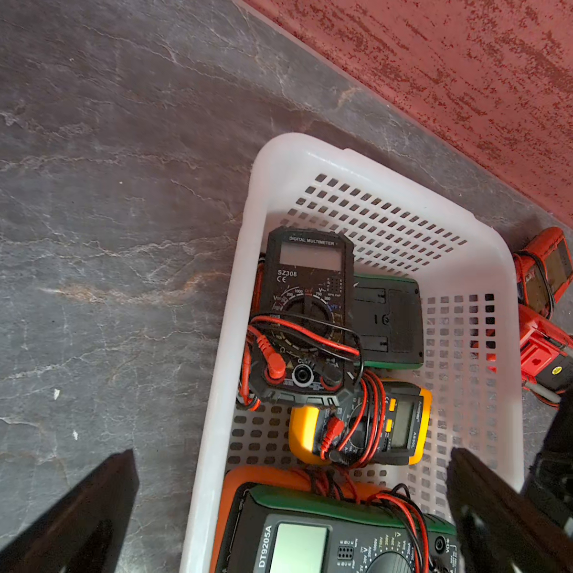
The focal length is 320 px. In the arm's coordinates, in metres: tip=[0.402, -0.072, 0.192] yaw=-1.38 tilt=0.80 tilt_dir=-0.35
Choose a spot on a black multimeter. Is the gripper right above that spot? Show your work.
Black multimeter: pixel (306, 285)
Where the gripper would land: (219, 421)
Gap right in the picture ≈ 0.065 m
Gap up in the picture ≈ 0.073 m
Picture right, in the arm's axes = (cos(yaw), sin(yaw)) = (cos(-1.38), sin(-1.38)) = (0.190, -0.982)
Picture up, in the arm's axes = (-sin(yaw), cos(yaw)) = (0.982, 0.190)
Move = gap right × picture right + gap up × picture up = 0.065 × (0.190, -0.982) + 0.073 × (0.982, 0.190) = (0.084, -0.050) m
New position = tip + move = (0.402, -0.072) + (0.084, -0.050) = (0.486, -0.122) m
Length of the move = √(0.084² + (-0.050)²) = 0.098 m
Lined up (within 0.02 m)? 0.098 ≥ 0.02, so no
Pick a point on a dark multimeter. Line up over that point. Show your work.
Dark multimeter: pixel (290, 532)
Where the gripper would land: (219, 421)
Gap right in the picture ≈ 0.052 m
Gap up in the picture ≈ -0.068 m
Picture right, in the arm's axes = (cos(yaw), sin(yaw)) = (cos(-1.38), sin(-1.38)) = (0.190, -0.982)
Picture up, in the arm's axes = (-sin(yaw), cos(yaw)) = (0.982, 0.190)
Move = gap right × picture right + gap up × picture up = 0.052 × (0.190, -0.982) + (-0.068) × (0.982, 0.190) = (-0.057, -0.064) m
New position = tip + move = (0.402, -0.072) + (-0.057, -0.064) = (0.345, -0.136) m
Length of the move = √((-0.057)² + (-0.064)²) = 0.086 m
Lined up to begin with (within 0.02 m)? 0.086 ≥ 0.02, so no
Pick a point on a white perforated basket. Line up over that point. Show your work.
White perforated basket: pixel (319, 185)
Where the gripper would land: (219, 421)
Gap right in the picture ≈ 0.074 m
Gap up in the picture ≈ 0.142 m
Picture right, in the arm's axes = (cos(yaw), sin(yaw)) = (cos(-1.38), sin(-1.38)) = (0.190, -0.982)
Picture up, in the arm's axes = (-sin(yaw), cos(yaw)) = (0.982, 0.190)
Move = gap right × picture right + gap up × picture up = 0.074 × (0.190, -0.982) + 0.142 × (0.982, 0.190) = (0.154, -0.046) m
New position = tip + move = (0.402, -0.072) + (0.154, -0.046) = (0.556, -0.118) m
Length of the move = √(0.154² + (-0.046)²) = 0.161 m
Lined up to begin with (within 0.02 m)? 0.161 ≥ 0.02, so no
